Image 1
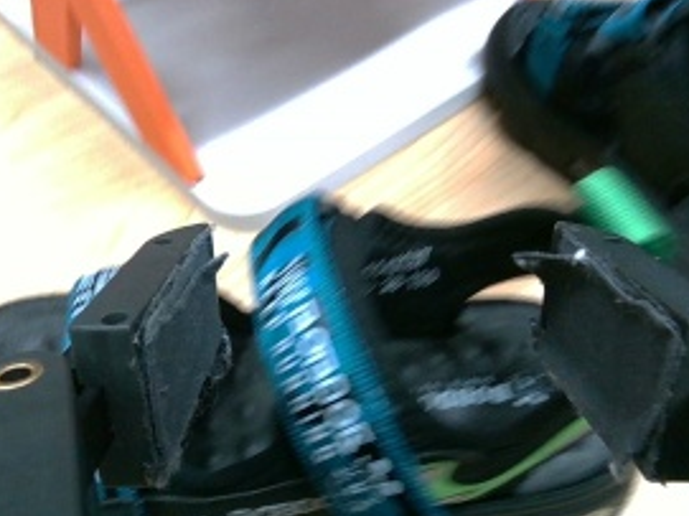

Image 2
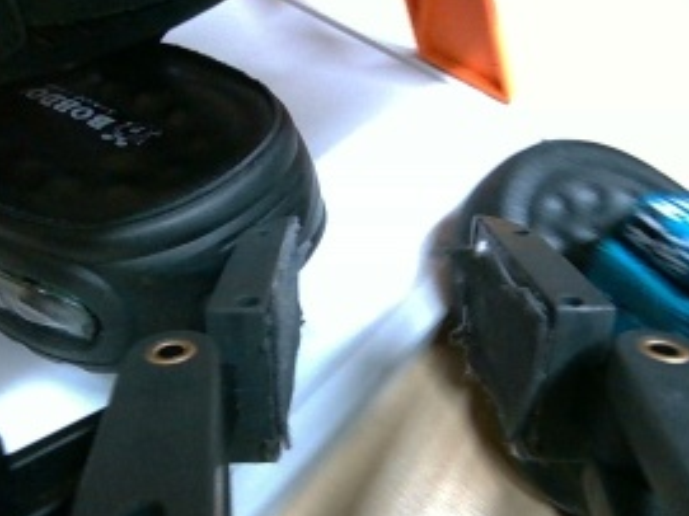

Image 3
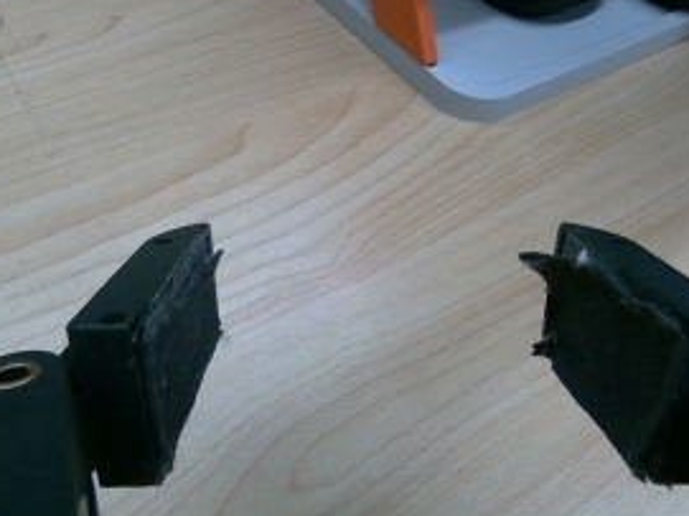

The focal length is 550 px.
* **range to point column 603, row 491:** 148 mm
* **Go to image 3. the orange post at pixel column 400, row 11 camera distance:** 235 mm
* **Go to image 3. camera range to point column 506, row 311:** 182 mm
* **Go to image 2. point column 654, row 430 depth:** 59 mm
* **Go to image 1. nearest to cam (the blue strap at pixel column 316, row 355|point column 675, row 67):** The blue strap at pixel column 316, row 355
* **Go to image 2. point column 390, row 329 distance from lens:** 127 mm
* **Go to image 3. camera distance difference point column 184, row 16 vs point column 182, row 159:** 57 mm
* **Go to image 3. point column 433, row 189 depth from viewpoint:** 212 mm
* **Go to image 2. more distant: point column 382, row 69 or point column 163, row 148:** Point column 382, row 69
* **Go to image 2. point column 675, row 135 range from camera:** 217 mm
